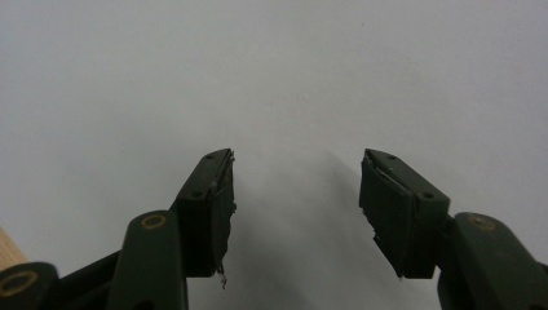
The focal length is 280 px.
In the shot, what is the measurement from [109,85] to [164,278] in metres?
0.123

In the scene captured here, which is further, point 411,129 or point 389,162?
point 411,129

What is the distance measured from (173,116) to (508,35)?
0.165 m

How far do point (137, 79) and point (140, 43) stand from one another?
0.019 meters

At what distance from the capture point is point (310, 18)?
0.140 m

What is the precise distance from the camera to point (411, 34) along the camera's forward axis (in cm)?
13.6

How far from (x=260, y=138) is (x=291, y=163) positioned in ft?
0.061

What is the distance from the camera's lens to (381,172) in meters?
0.084

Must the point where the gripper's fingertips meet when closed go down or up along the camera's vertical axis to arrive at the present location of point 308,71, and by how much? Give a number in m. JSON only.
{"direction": "up", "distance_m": 0.047}

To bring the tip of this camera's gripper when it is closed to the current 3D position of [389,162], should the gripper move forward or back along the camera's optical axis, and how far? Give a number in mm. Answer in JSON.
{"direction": "back", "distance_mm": 25}

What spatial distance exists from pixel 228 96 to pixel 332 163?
0.195 ft

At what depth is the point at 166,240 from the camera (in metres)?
0.060

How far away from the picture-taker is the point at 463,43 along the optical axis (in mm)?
134

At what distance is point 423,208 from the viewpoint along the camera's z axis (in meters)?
0.068

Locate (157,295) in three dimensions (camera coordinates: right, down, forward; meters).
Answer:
(-0.020, 0.024, 0.048)

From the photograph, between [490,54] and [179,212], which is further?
[490,54]

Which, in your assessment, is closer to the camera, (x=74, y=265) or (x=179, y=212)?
(x=179, y=212)

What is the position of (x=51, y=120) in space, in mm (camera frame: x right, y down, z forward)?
(-111, -17, 139)

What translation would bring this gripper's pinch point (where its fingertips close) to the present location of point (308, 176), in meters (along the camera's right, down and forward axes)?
(0.007, 0.003, 0.018)

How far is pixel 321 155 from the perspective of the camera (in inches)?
5.16

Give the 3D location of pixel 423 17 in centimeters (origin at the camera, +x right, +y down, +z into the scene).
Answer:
(7.4, -6.8, 13.7)

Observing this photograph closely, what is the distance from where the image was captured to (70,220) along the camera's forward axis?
0.133 metres

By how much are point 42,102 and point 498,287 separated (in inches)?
7.39

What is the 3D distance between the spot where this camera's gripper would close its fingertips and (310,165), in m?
0.020

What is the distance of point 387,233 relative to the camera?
0.080 m
